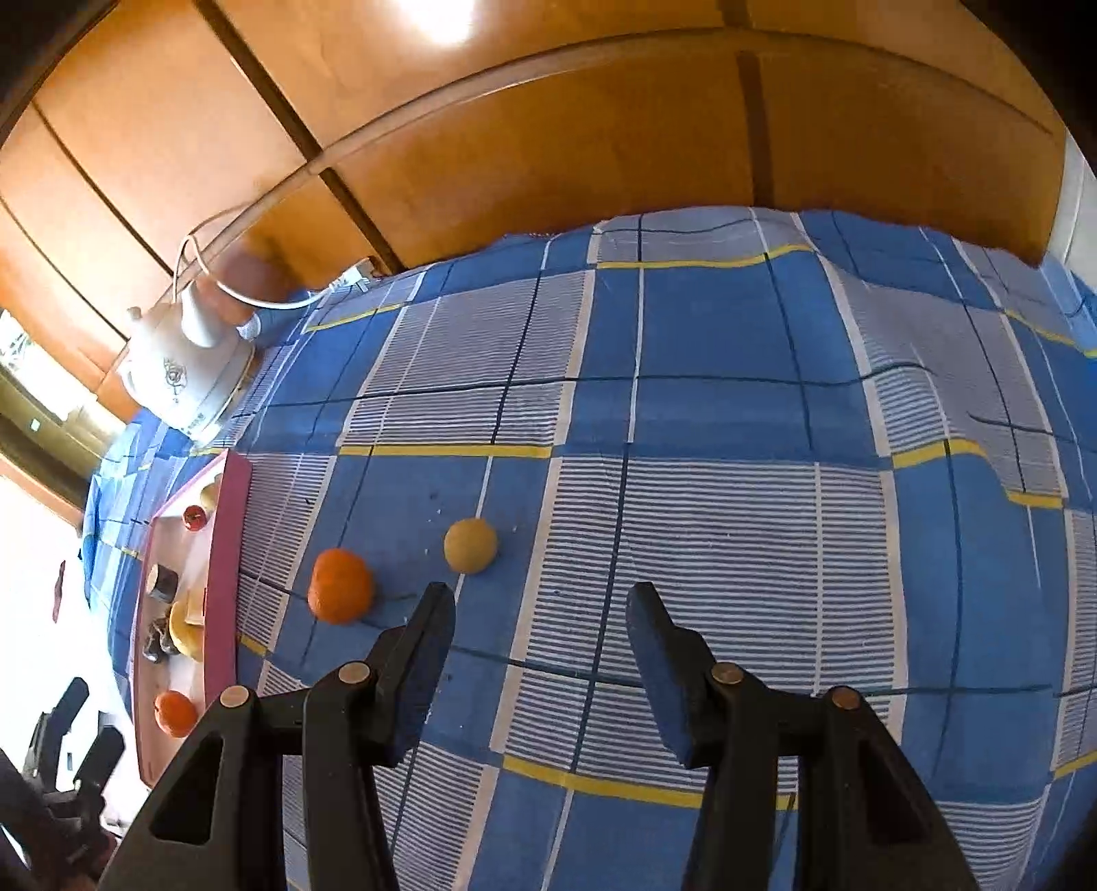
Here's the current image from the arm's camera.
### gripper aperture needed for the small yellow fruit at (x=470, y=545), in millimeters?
I'd say 26 mm.

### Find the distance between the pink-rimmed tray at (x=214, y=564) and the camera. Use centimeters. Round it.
Around 24 cm.

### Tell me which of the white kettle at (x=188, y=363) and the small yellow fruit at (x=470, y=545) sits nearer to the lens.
The small yellow fruit is the nearer one.

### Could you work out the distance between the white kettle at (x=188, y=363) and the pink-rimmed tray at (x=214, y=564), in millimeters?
About 258 mm, straight-line.

